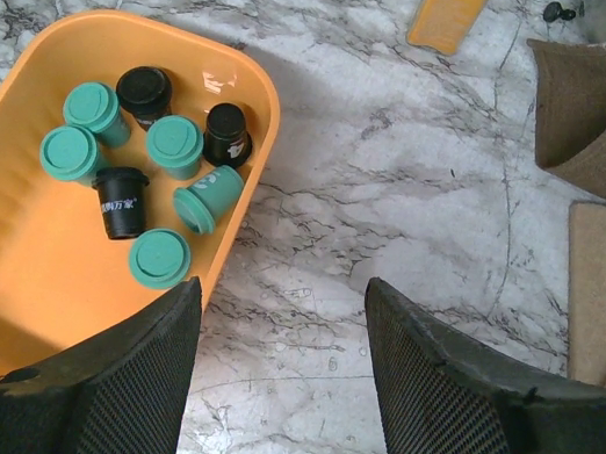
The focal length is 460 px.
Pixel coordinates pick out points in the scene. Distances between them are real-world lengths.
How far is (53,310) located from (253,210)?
5.80 inches

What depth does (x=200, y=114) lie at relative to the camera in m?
0.33

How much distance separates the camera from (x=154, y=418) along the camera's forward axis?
0.319ft

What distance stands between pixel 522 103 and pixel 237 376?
0.986 ft

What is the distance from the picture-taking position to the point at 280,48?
364 mm

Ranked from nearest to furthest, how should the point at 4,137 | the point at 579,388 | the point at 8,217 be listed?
1. the point at 579,388
2. the point at 4,137
3. the point at 8,217

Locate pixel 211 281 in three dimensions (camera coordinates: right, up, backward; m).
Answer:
(-0.049, -0.029, -0.241)

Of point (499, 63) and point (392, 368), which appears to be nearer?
point (392, 368)

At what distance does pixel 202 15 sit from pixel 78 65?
11.4cm

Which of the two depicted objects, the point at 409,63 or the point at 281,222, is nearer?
the point at 281,222

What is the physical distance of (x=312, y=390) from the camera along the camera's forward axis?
0.29 meters

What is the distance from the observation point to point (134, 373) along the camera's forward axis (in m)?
0.09

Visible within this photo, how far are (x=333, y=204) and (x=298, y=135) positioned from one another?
2.37 inches

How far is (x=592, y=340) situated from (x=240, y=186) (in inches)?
10.15

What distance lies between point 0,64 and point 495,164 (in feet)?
1.26

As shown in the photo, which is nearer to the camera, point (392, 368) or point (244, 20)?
point (392, 368)

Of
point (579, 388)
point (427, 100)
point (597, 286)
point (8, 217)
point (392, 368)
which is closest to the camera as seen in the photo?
point (579, 388)

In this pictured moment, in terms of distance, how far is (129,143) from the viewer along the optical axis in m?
0.33

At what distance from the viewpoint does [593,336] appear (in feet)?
1.01

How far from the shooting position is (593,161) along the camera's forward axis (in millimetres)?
317

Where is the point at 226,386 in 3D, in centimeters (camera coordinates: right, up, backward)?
(-4.9, -10.2, -28.8)

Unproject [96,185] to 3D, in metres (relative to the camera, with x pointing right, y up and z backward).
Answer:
(-0.132, 0.027, -0.288)

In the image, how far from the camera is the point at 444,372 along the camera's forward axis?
0.249 feet
